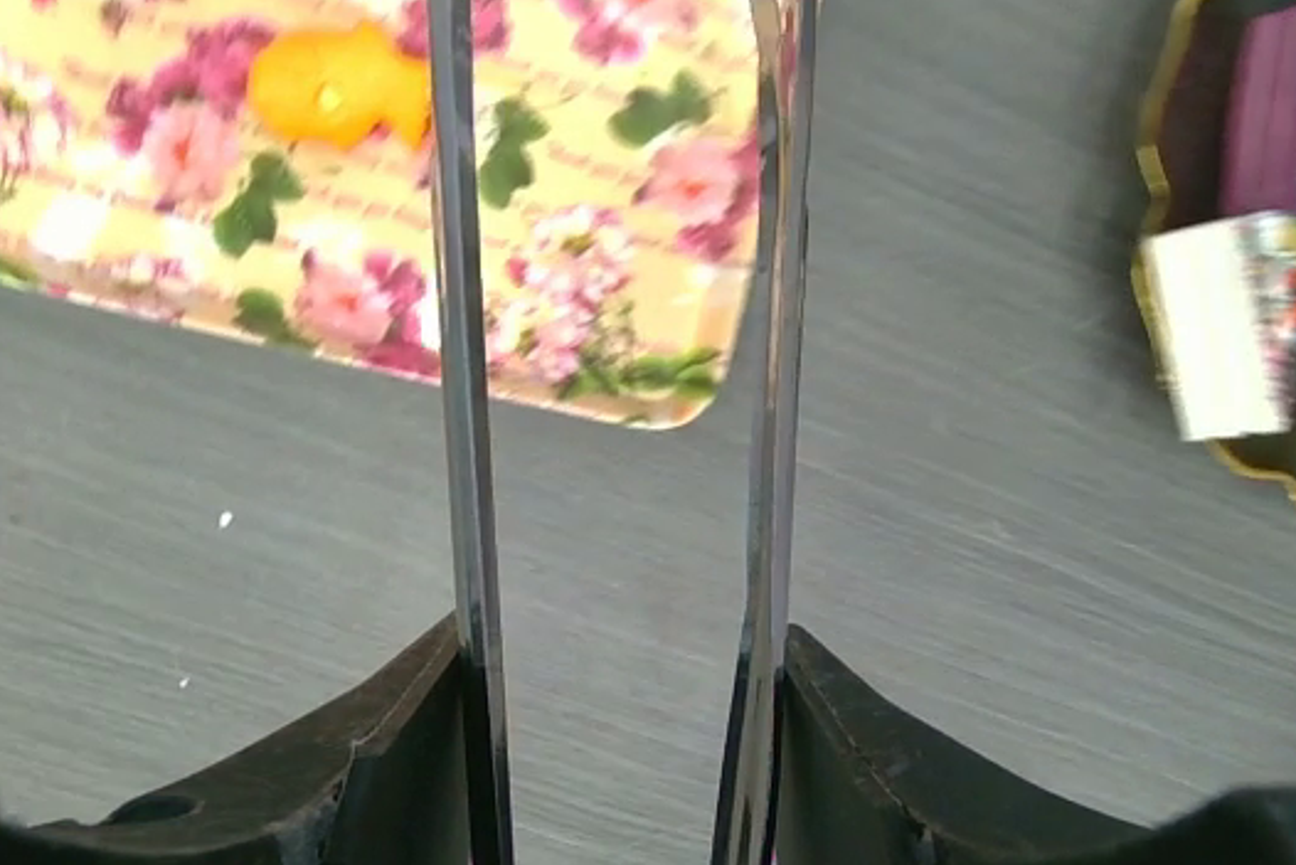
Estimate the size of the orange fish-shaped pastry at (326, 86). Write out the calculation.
Physical size ≈ 5.6 cm
Endpoints: (247, 86), (427, 86)
Apparent size = 427 - 247 = 180 px
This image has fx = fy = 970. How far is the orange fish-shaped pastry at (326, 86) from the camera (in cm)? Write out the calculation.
Distance = focal length × physical size / apparent size = 970 × 5.6 / 180 = 30.2 cm
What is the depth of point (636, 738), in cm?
37.4
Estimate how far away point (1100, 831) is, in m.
0.066
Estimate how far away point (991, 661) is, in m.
0.389
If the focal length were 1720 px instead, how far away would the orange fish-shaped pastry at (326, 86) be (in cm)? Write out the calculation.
Distance = focal length × physical size / apparent size = 1720 × 5.6 / 180 = 53.5 cm
